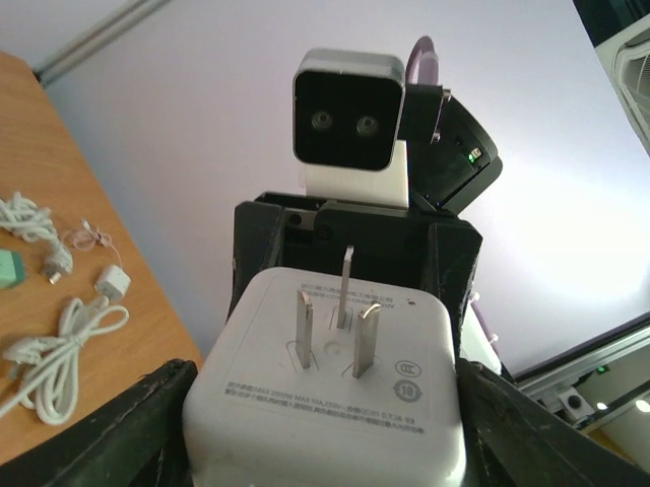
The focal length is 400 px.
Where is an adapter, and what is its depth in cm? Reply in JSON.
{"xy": [287, 411], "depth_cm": 7.5}
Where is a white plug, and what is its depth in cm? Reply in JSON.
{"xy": [114, 283], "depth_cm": 60.5}
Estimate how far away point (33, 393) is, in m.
0.429
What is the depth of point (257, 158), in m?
0.775
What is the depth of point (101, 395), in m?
0.511
